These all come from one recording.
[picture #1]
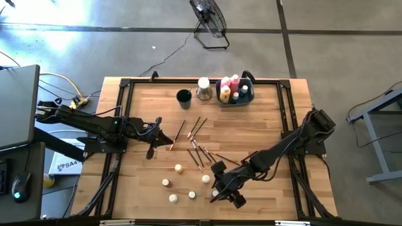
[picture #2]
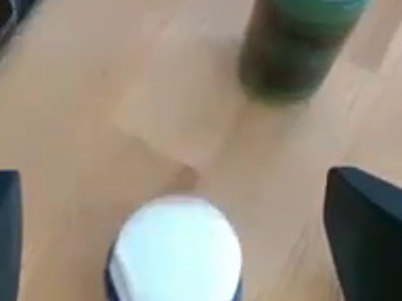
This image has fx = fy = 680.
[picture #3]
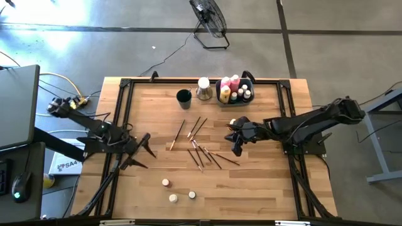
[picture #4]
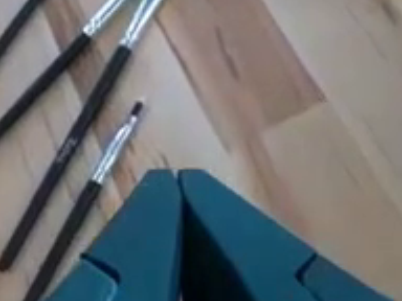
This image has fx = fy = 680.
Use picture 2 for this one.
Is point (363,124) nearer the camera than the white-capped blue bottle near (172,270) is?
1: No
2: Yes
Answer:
1
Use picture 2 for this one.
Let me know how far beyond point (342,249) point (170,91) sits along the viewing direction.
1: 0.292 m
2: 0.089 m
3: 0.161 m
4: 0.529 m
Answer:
3
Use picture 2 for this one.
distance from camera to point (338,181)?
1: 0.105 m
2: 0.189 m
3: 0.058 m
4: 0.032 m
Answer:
1
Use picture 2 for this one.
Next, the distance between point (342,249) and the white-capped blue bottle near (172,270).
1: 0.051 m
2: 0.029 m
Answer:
1
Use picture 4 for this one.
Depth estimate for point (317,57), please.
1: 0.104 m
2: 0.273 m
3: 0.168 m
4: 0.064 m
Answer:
2
